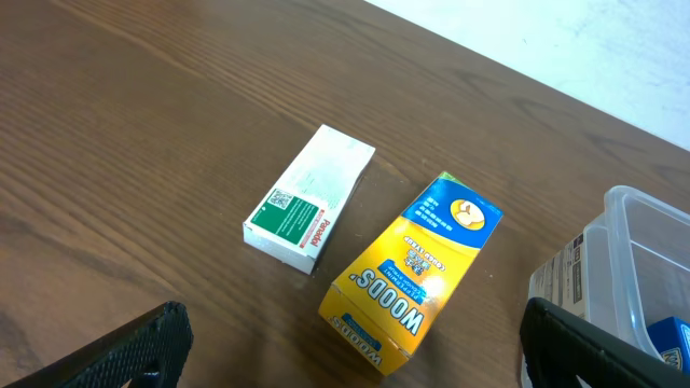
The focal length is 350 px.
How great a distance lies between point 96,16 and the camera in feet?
1.166

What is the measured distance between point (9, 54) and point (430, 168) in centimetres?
38.0

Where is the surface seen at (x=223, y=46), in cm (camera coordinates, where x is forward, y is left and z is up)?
(38.0, 13.6, 16.1)

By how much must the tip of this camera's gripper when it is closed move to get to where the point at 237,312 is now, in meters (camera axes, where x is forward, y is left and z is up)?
(0.115, 0.066, -0.037)

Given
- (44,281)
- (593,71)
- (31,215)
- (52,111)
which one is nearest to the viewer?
(44,281)

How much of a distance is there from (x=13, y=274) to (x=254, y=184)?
5.85 inches

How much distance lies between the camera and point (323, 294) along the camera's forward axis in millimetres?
232

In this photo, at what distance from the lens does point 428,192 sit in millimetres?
257

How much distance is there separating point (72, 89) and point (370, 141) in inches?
10.13

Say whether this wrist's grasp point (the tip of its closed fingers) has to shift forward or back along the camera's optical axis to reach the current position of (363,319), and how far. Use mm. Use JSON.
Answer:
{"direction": "forward", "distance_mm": 94}

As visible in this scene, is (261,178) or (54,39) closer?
(261,178)

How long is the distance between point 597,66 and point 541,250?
0.348 meters

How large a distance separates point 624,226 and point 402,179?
0.548ft

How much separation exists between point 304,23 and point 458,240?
0.368 m

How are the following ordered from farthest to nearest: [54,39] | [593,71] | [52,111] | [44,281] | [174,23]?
[593,71], [174,23], [54,39], [52,111], [44,281]

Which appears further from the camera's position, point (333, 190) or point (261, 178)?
point (261, 178)

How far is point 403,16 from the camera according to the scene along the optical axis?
553 mm

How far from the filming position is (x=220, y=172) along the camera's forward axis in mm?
272

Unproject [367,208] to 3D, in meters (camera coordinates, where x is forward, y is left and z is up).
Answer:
(0.288, -0.015, -0.011)

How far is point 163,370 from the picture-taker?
0.083m

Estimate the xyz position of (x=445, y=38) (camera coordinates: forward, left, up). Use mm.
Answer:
(547, -153, 246)

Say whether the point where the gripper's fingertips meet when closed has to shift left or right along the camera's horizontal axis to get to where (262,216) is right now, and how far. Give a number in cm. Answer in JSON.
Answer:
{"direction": "left", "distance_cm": 5.5}

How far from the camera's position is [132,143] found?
268mm

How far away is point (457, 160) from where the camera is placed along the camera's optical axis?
359mm

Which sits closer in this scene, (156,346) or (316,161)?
(156,346)

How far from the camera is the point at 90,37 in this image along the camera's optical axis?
332 millimetres

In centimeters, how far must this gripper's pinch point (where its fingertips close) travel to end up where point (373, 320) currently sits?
9.8
